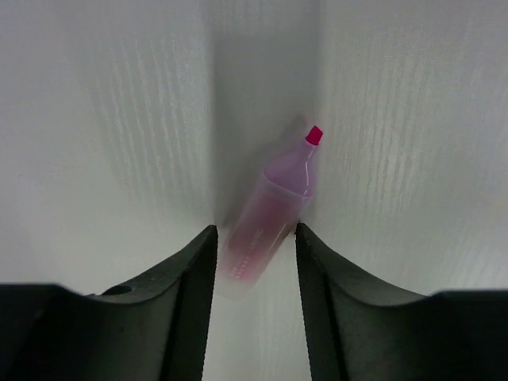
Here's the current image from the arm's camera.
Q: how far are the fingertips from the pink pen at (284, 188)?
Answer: 3.1 cm
